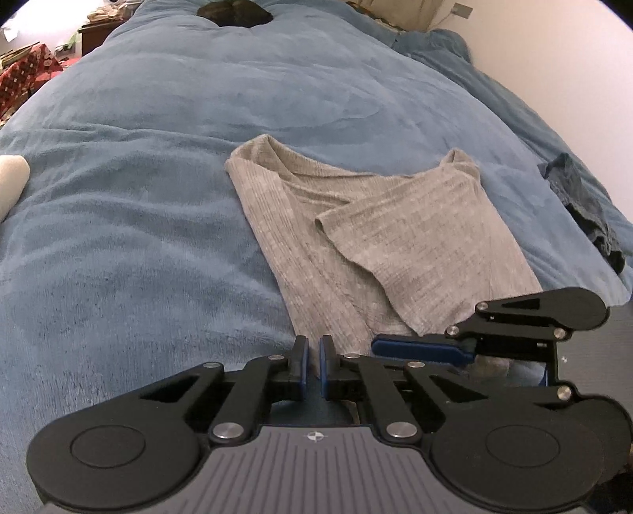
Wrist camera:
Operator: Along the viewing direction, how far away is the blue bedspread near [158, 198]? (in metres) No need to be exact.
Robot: 0.18 meters
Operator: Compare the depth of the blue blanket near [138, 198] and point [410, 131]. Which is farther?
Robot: Point [410, 131]
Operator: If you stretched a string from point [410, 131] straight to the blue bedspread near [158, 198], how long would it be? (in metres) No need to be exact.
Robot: 0.31 meters
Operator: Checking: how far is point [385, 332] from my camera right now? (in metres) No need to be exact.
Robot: 0.16 meters
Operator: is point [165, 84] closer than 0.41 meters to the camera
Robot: Yes
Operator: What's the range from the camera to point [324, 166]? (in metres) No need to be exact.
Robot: 0.25 meters
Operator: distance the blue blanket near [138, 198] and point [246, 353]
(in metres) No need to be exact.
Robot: 0.13 meters
